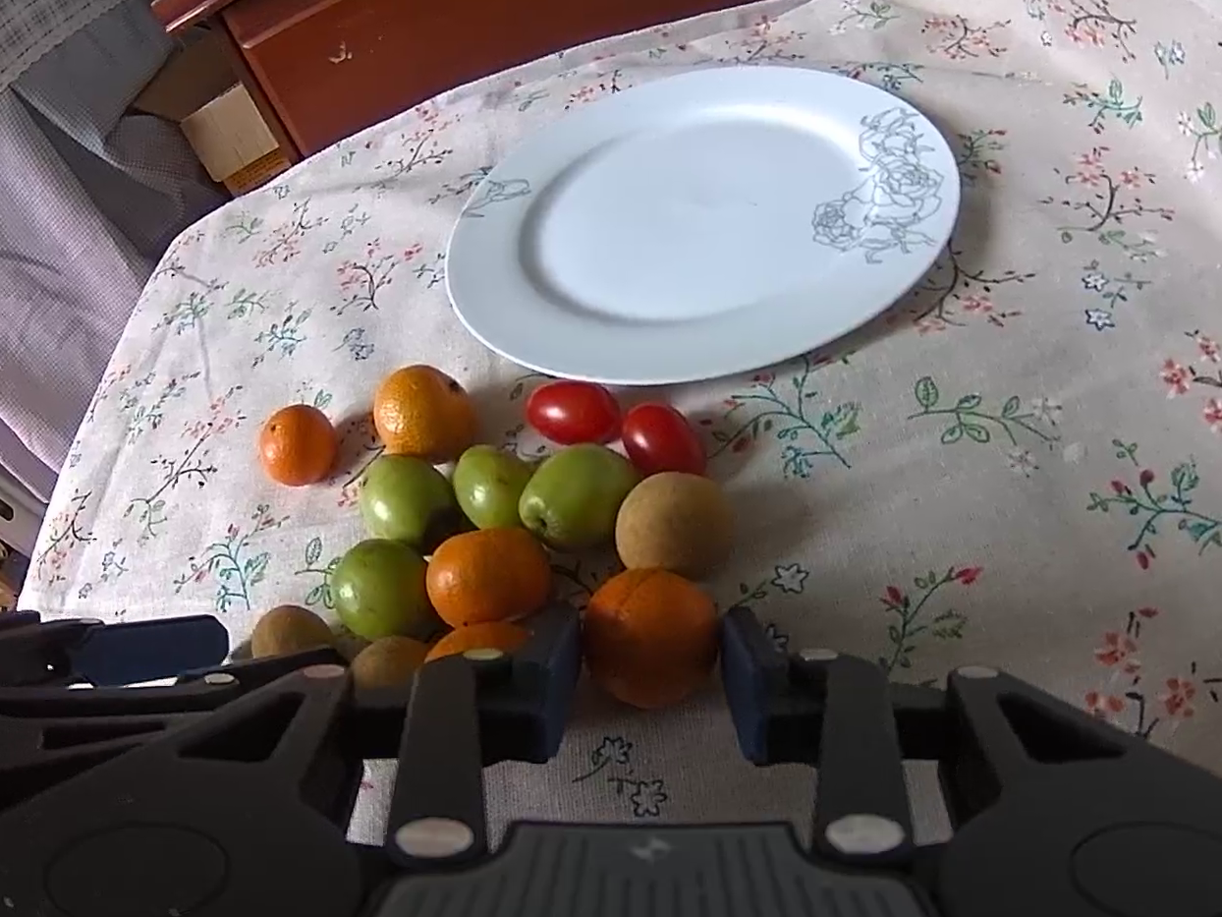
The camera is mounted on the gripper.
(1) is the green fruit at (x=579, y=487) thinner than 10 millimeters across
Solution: no
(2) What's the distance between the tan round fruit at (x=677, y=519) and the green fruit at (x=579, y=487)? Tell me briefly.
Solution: Best guess: 28 millimeters.
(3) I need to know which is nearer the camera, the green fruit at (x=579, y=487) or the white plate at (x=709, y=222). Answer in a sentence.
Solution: The green fruit is the nearer one.
